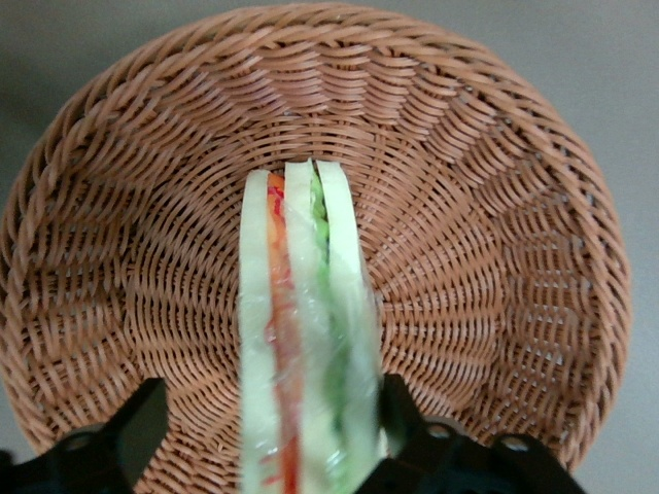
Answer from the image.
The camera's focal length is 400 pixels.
> Depth estimate for the spot at pixel (582, 409), please. Answer in inches. No need to be exact.
7
> distance from camera to the basket near (493, 206) (inches)? No need to be exact.
8
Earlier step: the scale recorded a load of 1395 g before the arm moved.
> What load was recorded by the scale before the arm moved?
1395 g.
> how far away is the sandwich near (299, 268) from the camera in this shot
Answer in inches. No need to be exact.
6
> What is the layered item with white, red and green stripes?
A wrapped sandwich.
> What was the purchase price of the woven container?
The photo cannot show its price.
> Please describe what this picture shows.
A sandwich in clear wrapping is positioned over a round brown wicker basket, with black gripper fingers visible at the lower edge.
